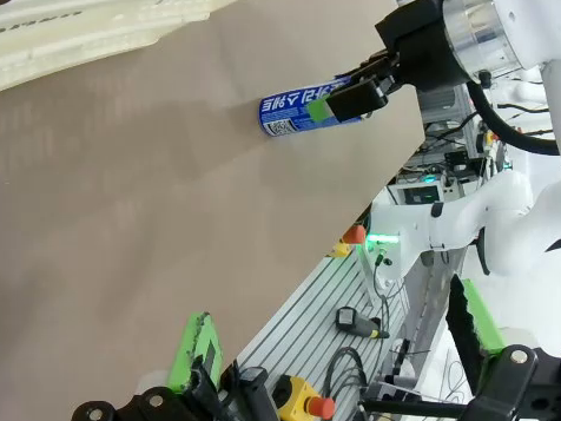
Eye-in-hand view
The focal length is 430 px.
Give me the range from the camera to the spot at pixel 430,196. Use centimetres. approx. 286.9 centimetres
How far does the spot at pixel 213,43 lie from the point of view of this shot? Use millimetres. approx. 452 millimetres
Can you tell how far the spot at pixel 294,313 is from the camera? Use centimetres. approx. 78.5 centimetres
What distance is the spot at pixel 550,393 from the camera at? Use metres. approx. 0.084 metres
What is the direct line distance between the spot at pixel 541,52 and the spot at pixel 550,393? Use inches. approx. 12.4 inches
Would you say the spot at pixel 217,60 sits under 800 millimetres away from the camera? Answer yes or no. yes
